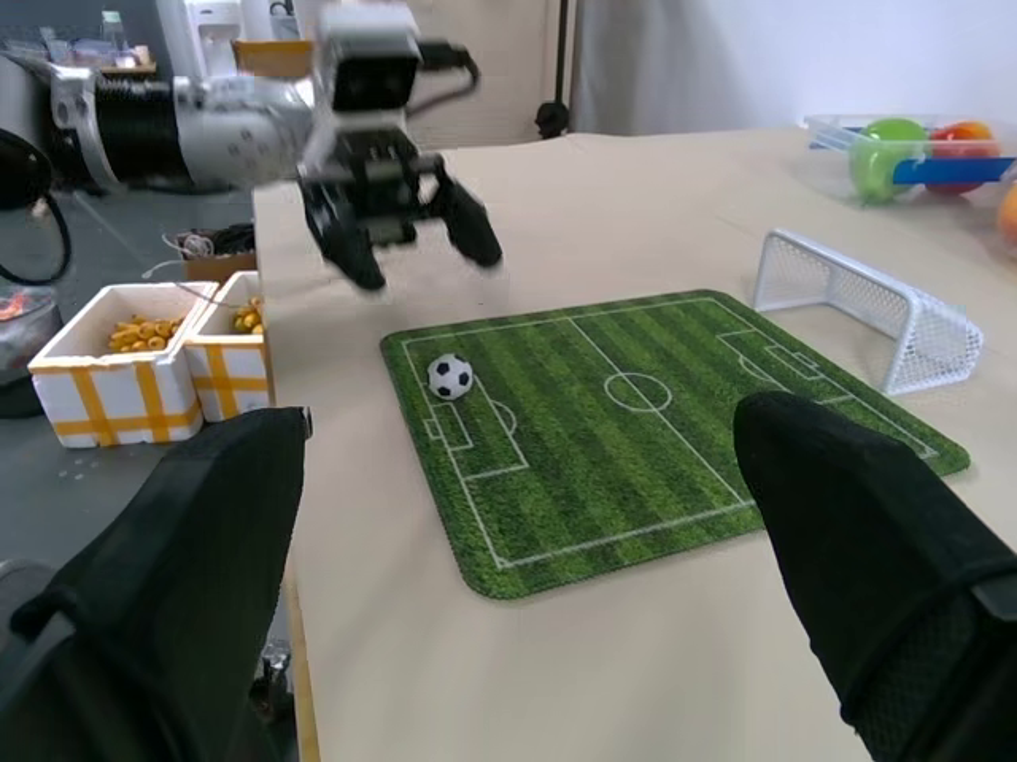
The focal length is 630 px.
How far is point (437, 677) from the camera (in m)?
0.187
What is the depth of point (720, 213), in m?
0.577
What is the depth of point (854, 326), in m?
0.385
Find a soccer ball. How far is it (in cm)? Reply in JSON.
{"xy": [450, 373], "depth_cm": 31.1}
